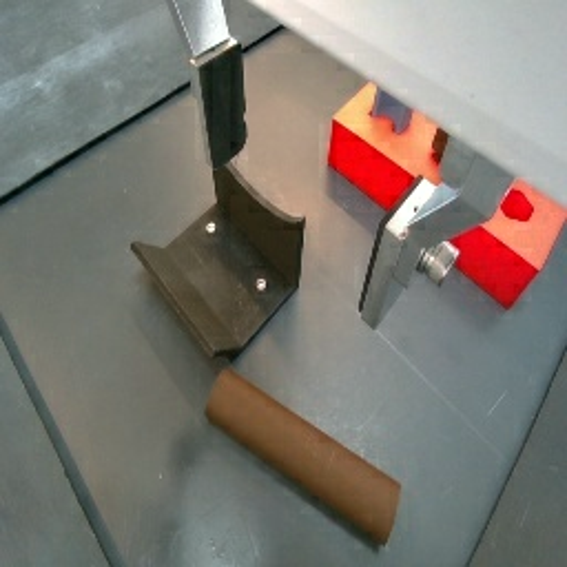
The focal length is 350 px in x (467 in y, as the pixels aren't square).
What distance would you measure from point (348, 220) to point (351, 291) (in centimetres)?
7.2

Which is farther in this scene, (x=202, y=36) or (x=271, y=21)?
(x=271, y=21)

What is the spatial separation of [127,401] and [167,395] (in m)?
0.033

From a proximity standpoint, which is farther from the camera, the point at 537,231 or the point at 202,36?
the point at 537,231

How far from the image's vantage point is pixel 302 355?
313mm

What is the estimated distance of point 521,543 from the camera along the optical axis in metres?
0.230

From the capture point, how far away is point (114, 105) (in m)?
0.437

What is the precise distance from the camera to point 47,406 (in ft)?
0.950

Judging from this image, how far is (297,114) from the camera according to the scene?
1.530ft

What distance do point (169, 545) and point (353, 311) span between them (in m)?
0.213

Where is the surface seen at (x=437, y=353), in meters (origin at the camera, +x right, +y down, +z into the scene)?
(0.147, 0.048, 0.316)

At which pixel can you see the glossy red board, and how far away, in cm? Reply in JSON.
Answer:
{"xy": [486, 260], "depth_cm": 32.9}

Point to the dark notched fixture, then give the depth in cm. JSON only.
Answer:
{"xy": [224, 275], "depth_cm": 34.1}

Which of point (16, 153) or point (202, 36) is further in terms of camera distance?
point (16, 153)

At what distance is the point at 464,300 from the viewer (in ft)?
1.119

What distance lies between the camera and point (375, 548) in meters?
0.248

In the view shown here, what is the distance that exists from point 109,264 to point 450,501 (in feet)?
1.140

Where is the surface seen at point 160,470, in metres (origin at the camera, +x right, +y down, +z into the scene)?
(-0.091, 0.110, 0.269)

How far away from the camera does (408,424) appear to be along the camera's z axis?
28.7 cm
